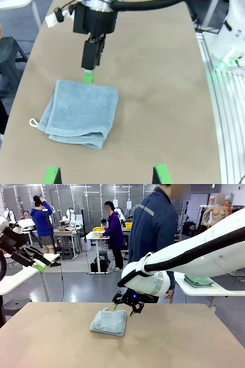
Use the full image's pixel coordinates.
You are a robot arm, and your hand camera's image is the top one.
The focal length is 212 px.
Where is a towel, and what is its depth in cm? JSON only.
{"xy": [79, 114], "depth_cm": 57.6}
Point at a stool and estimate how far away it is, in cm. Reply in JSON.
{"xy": [8, 52], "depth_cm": 131.9}
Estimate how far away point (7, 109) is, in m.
1.593
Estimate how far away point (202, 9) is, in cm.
217.9
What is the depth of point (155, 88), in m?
0.619
